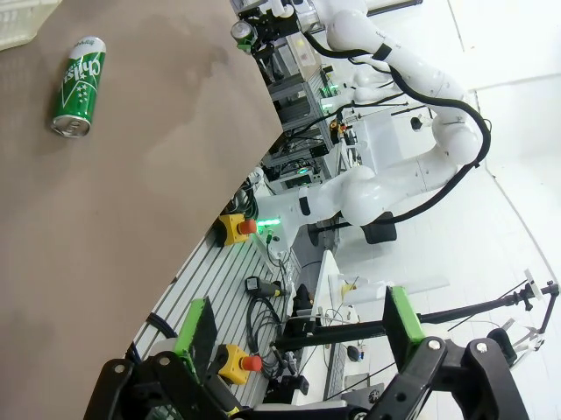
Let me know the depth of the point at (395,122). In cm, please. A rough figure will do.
I'd say 284 centimeters.
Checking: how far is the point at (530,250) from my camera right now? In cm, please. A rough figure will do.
I'd estimate 220 centimeters.
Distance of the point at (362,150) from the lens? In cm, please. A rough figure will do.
About 303 centimeters from the camera.
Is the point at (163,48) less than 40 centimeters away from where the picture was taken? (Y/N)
N
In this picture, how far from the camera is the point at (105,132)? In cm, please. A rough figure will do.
Maybe 39 centimeters.
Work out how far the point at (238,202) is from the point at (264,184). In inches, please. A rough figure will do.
Around 7 inches.
